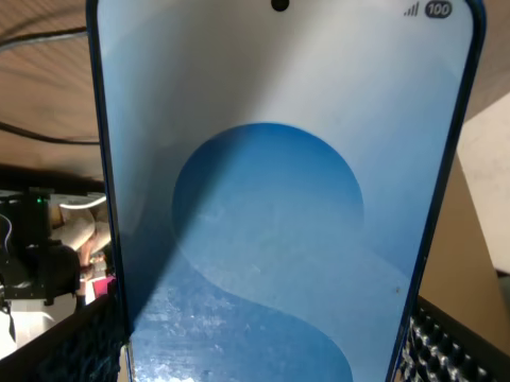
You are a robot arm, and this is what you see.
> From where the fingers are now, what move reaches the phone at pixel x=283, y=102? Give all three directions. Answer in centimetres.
1 right / 6 up / 0 back
